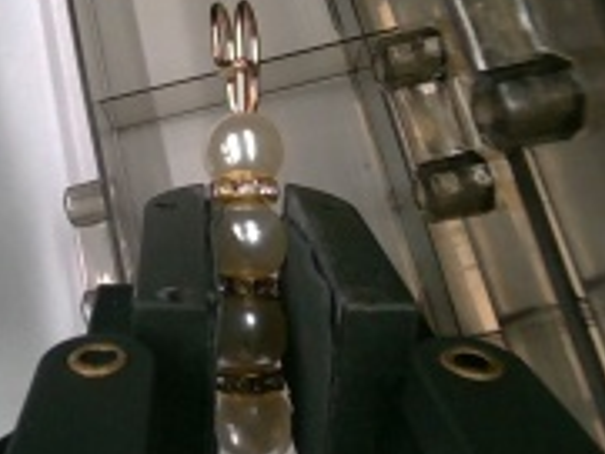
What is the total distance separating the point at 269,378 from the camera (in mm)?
89

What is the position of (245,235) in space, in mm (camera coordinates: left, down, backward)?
(7, 1, -89)

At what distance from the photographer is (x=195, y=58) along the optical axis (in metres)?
0.194

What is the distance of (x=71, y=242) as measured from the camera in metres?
0.179

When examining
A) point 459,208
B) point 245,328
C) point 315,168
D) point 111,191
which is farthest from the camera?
point 315,168

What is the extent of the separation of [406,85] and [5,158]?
0.107 m

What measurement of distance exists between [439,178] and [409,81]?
20 millimetres

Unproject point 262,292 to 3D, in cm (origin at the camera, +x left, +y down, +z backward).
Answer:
(0.5, 0.8, -9.0)

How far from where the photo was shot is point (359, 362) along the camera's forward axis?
0.073m

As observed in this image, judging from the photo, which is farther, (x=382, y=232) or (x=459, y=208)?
(x=382, y=232)

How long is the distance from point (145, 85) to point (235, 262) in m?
0.115

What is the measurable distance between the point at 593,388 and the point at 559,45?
0.050 m

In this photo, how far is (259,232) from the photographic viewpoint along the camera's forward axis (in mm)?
89

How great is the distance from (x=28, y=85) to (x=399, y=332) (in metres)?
0.152

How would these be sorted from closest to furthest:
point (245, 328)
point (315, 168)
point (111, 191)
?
point (245, 328) → point (111, 191) → point (315, 168)

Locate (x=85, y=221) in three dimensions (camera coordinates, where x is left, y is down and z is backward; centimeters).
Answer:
(5.0, -0.1, -16.3)

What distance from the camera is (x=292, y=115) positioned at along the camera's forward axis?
0.631 feet

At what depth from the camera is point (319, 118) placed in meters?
0.193

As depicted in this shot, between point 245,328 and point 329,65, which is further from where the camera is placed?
point 329,65

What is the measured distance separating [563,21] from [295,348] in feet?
0.180

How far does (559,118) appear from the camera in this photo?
0.331 feet

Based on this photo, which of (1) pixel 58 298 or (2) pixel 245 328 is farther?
(1) pixel 58 298

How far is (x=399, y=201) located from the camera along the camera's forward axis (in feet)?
0.618
